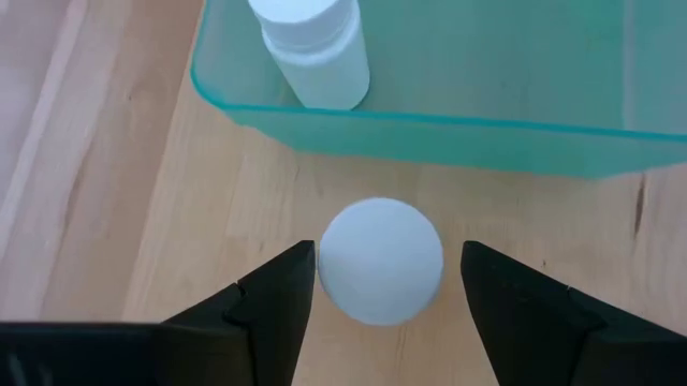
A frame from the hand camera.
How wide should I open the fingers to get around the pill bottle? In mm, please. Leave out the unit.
36
